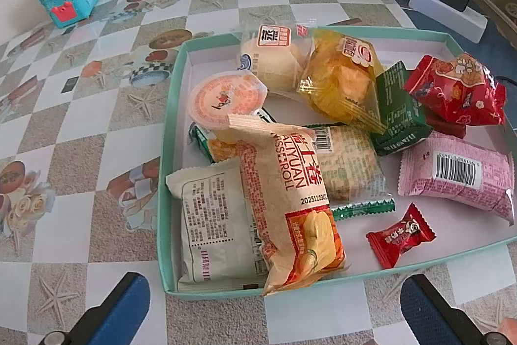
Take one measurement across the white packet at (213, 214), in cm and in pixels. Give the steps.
True size ≈ 7.9 cm
Edge pixels: (206, 166), (224, 290)
Size in pixels = sqrt((224 - 206)^2 + (290 - 166)^2) = 125 px
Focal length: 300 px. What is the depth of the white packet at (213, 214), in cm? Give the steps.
Depth = focal length * true size / size in pixels = 300 * 7.9 / 125 = 19.0 cm
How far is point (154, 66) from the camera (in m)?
0.290
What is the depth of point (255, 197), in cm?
16.2
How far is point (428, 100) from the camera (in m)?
0.198
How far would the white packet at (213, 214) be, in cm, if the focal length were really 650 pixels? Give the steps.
Depth = focal length * true size / size in pixels = 650 * 7.9 / 125 = 41.1 cm
